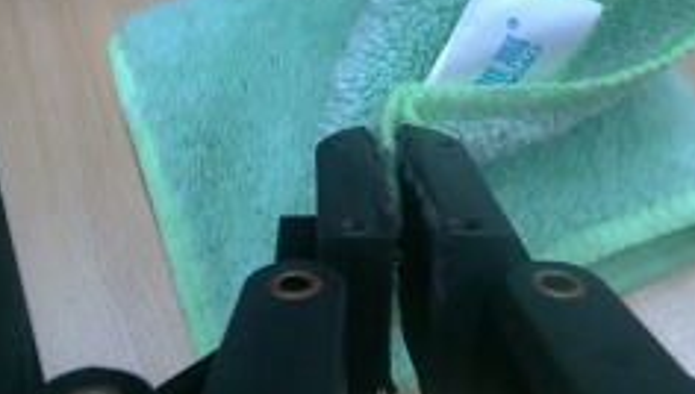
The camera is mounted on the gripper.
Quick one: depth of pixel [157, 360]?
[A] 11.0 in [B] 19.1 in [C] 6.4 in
C
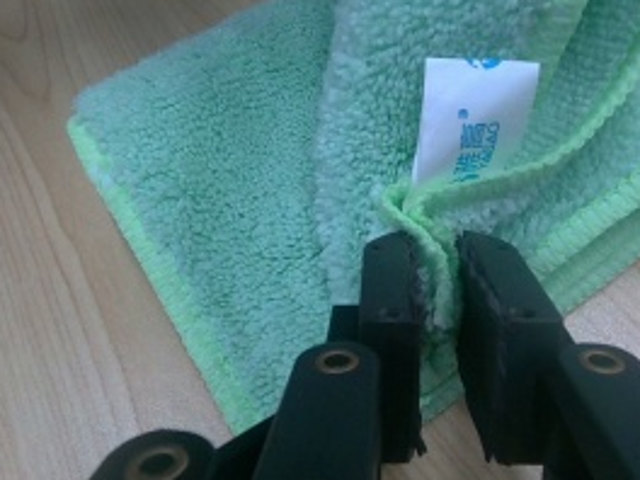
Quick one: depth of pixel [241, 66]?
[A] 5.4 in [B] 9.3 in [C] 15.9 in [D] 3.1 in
A
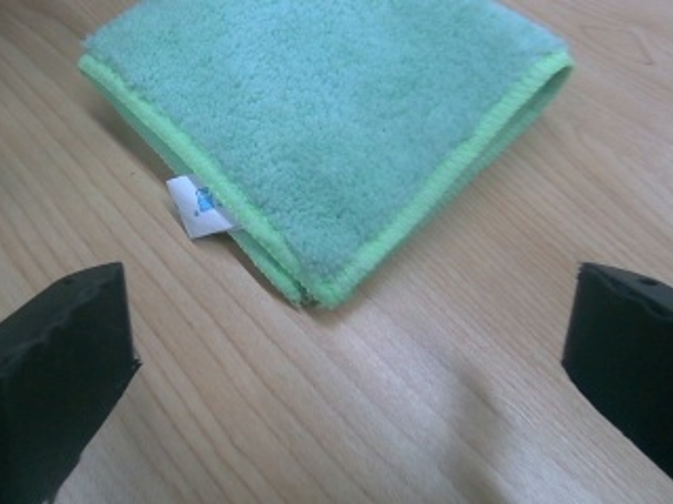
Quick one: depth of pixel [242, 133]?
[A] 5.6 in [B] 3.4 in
A
